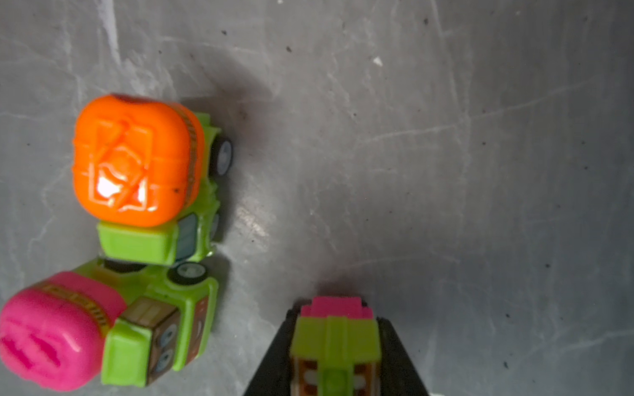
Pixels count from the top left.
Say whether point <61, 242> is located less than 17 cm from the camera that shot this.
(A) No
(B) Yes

B

